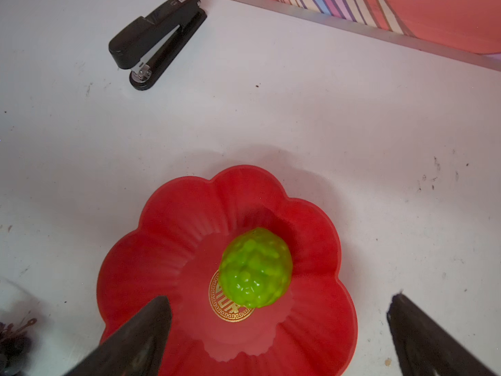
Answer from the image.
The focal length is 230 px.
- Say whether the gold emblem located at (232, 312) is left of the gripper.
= Yes
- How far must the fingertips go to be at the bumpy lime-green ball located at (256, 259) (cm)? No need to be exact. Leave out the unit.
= 12
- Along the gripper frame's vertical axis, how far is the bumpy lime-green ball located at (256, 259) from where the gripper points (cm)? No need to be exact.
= down by 7
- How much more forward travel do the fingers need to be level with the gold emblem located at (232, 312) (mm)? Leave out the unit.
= 110
